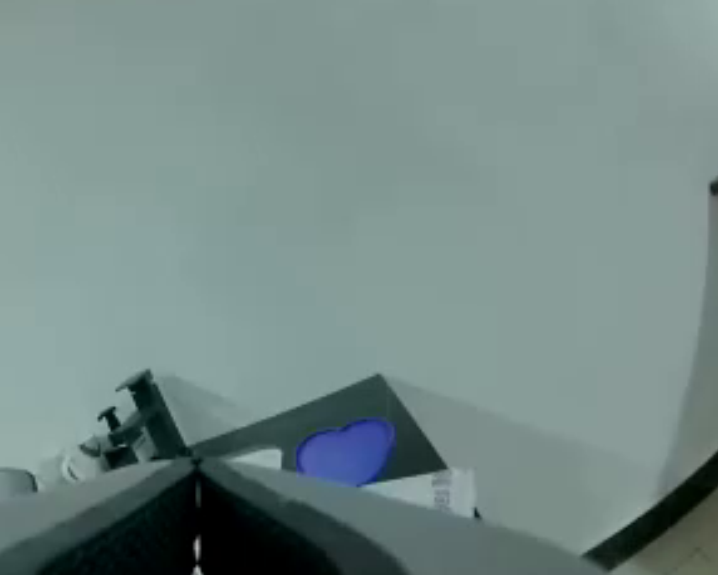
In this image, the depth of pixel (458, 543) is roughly 73 mm.
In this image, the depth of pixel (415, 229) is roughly 723 mm.
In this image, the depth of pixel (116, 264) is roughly 621 mm.
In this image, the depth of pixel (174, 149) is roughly 635 mm.
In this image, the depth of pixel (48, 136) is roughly 576 mm.
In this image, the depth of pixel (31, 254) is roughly 580 mm.
